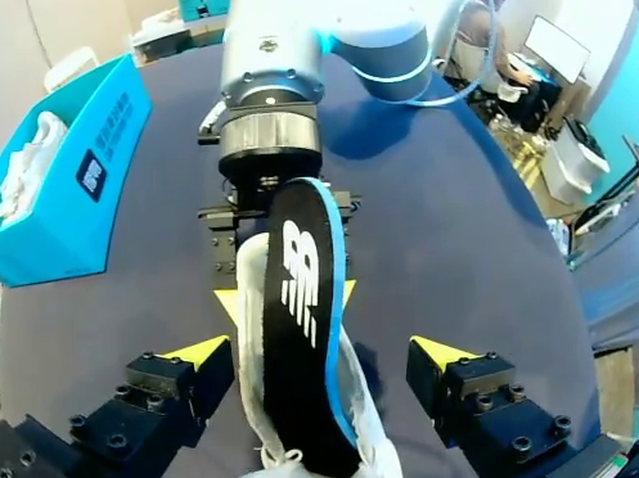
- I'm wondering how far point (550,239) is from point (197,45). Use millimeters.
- Around 1730 mm.
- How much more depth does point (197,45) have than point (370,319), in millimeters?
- Around 879 mm.
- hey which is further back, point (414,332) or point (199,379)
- Point (414,332).
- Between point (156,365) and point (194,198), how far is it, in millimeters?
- Around 290 mm.
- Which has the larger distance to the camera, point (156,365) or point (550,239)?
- Point (550,239).
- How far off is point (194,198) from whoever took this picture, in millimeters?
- Around 322 mm.
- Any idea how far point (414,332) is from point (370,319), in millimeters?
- Around 48 mm.
